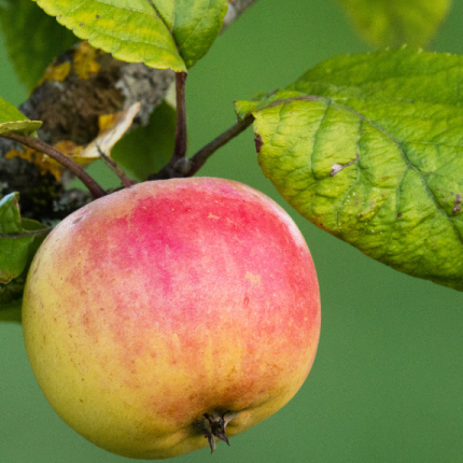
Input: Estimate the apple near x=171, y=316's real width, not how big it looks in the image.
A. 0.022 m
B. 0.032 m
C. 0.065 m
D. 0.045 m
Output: C. 0.065 m
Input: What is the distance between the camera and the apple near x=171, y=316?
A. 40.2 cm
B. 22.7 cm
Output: B. 22.7 cm
